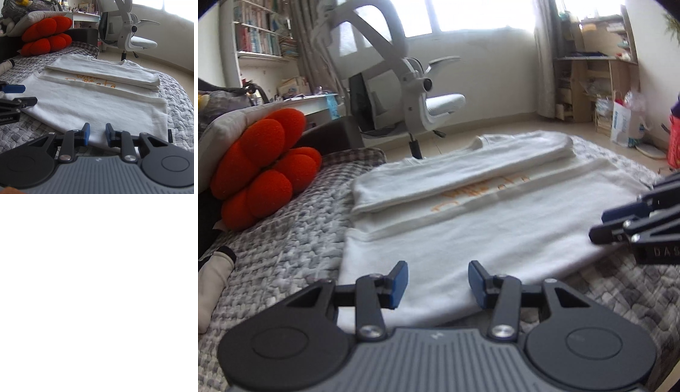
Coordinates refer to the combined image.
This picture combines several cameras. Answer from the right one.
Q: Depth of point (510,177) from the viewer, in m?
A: 0.30 metres
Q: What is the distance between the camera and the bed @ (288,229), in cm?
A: 35 centimetres
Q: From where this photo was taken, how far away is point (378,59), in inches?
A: 28 inches
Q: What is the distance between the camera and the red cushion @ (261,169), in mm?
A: 454 millimetres
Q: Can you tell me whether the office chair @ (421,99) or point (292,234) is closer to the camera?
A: point (292,234)
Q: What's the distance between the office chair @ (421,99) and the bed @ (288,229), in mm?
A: 649 millimetres
